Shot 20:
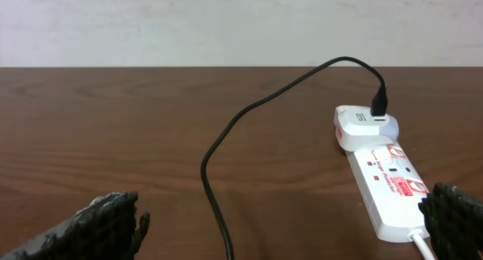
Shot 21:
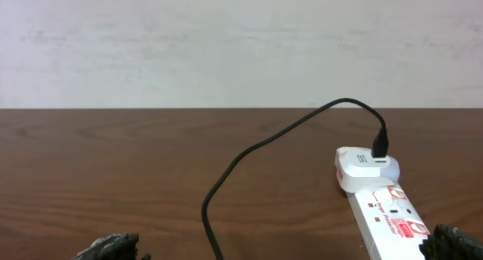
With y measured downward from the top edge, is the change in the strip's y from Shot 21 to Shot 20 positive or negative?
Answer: Negative.
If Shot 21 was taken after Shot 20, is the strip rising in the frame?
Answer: No.
